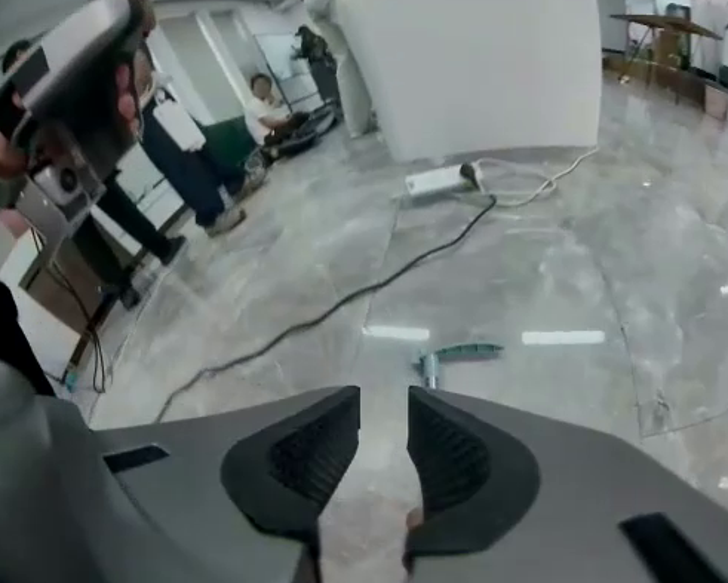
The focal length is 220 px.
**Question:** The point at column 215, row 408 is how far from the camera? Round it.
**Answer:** 37 centimeters

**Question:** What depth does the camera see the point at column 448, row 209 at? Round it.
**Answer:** 50 centimeters

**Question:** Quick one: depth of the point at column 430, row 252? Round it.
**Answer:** 43 centimeters

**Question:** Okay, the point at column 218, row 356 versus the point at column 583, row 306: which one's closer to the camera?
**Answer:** the point at column 583, row 306

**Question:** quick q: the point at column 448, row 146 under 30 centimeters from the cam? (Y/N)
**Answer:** N

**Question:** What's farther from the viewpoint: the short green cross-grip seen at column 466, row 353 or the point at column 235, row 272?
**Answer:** the point at column 235, row 272

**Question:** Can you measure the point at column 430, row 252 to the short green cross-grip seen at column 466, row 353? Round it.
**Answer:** 22 centimeters

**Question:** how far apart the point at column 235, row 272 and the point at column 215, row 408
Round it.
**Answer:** 44 centimeters

